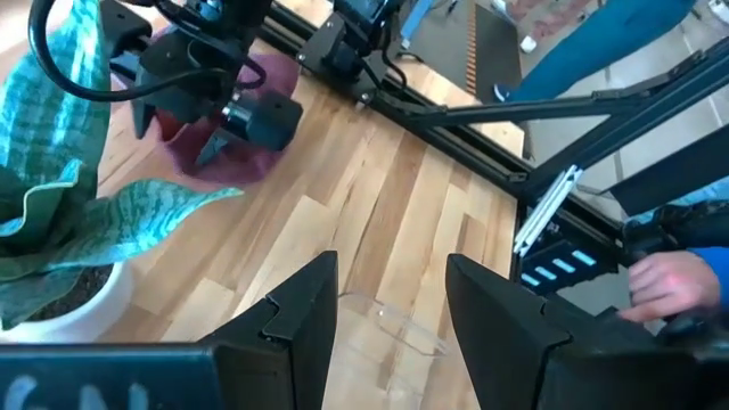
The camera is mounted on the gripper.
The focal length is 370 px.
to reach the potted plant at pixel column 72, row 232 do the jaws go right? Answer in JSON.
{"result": false}

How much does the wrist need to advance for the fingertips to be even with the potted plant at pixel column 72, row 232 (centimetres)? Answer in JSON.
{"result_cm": 10.5}

